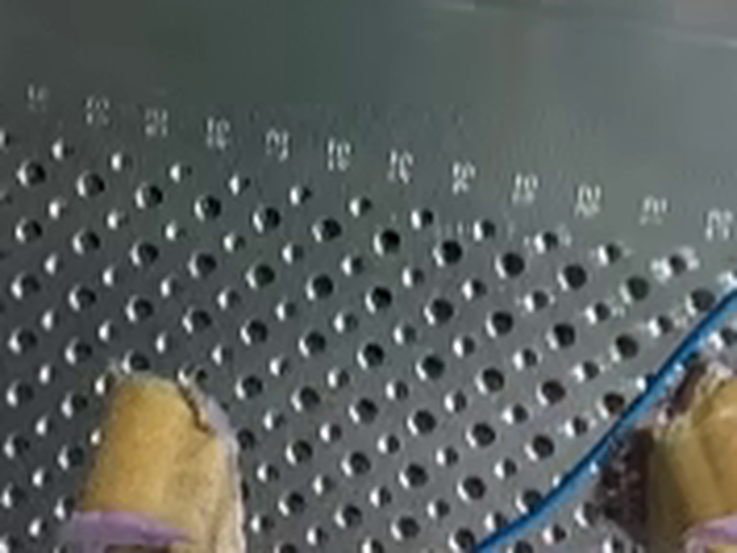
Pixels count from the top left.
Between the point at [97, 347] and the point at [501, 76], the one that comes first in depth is the point at [501, 76].
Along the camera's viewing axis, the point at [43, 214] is 42cm out.
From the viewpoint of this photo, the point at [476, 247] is 39cm away.
